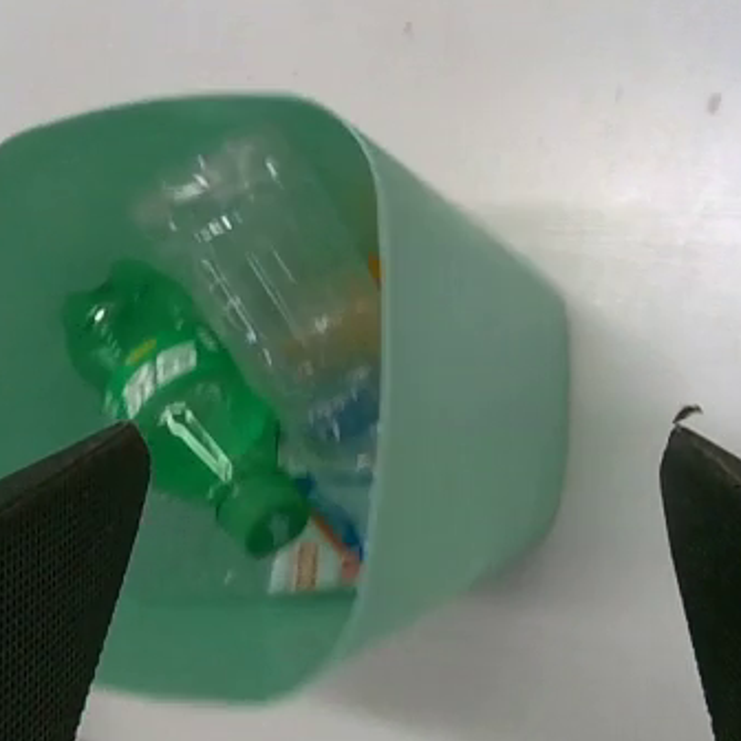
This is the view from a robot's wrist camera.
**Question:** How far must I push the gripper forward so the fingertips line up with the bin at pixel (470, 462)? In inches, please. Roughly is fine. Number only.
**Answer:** 4

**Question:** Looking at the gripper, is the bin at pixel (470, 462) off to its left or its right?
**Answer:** right

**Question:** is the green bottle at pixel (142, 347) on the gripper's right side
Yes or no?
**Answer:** no

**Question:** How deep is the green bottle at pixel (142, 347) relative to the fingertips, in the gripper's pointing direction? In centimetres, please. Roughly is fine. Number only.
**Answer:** 14

